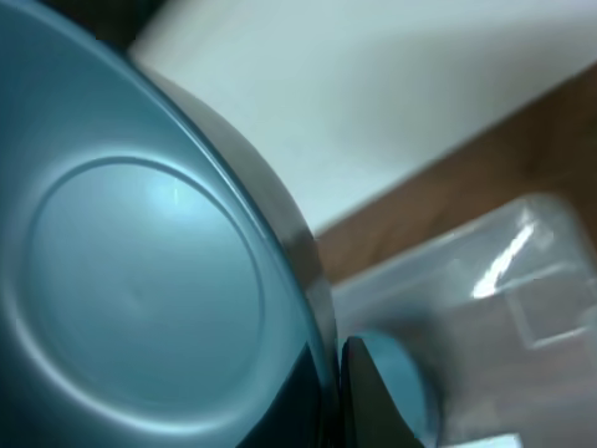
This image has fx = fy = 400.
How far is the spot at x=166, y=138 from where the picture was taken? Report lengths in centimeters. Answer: 12.2 cm
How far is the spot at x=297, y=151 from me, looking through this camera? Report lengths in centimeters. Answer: 53.9 cm
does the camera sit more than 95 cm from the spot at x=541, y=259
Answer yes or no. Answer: No
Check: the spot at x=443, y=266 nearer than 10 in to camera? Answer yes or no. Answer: No
